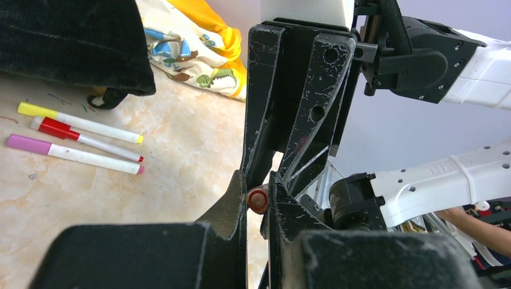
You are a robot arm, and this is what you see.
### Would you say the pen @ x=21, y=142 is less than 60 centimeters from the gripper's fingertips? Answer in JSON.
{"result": true}

